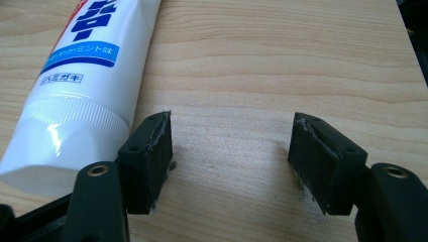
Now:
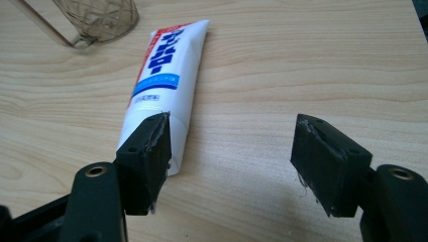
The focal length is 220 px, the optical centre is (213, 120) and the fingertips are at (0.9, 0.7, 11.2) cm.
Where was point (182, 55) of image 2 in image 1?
[126, 18]
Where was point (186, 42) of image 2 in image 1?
[133, 1]
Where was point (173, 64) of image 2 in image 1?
[110, 29]
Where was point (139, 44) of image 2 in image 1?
[68, 1]
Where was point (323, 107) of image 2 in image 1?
[306, 103]
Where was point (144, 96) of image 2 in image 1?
[58, 74]
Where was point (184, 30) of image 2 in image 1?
out of view
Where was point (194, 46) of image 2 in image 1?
[145, 9]
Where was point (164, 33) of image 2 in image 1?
out of view
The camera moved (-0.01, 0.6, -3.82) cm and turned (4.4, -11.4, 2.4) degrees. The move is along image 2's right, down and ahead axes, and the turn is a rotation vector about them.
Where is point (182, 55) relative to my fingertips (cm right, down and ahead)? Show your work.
Same point in image 1: (126, 18)
Lens distortion: small
Without the rotation = (126, 18) rotated by (-4.4, 11.4, -2.4) degrees = (172, 45)
Disparity in x = 172 − 182 = -10 px
Pixels from centre = 172 − 213 = -41 px
Depth = (focal length × move right − pixels from centre × move ahead) ÷ disparity = (220 × (-0.01) − (-41) × (-3.82)) ÷ (-10) = (-2.2 − 156.62) ÷ (-10) = -158.82 ÷ (-10) = 15.9 cm
Right of the camera = (x − centre x) × depth ÷ focal length = (182 − 213) × 15.9 ÷ 220 = -2.2 cm
Down from the camera = (y − centre y) × depth ÷ focal length = (55 − 120) × 15.9 ÷ 220 = -4.7 cm
Offset = (right, down, depth) − fingertips = (-2.2, -4.7, 15.9) − (0.9, 0.7, 11.2) = (-3.1, -5.4, 4.7) cm
Is that point where the fingertips would close? no
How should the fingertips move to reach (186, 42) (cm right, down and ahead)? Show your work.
Same point in image 1: (133, 1)
Lens distortion: small
Without the rotation = (133, 1) rotated by (-4.4, 11.4, -2.4) degrees = (178, 30)
Disparity in y = 30 − 42 = -12 px
Pixels from centre = 30 − 120 = -90 px
Depth = (focal length × move down − pixels from centre × move ahead) ÷ disparity = (220 × 0.6 − (-90) × (-3.82)) ÷ (-12) = (132 − 343.8) ÷ (-12) = -211.8 ÷ (-12) = 17.7 cm
Right of the camera = (x − centre x) × depth ÷ focal length = (186 − 213) × 17.7 ÷ 220 = -2.2 cm
Down from the camera = (y − centre y) × depth ÷ focal length = (42 − 120) × 17.7 ÷ 220 = -6.3 cm
Offset = (right, down, depth) − fingertips = (-2.2, -6.3, 17.7) − (0.9, 0.7, 11.2) = (-3.1, -7.0, 6.5) cm
Is that point where the fingertips would close? no
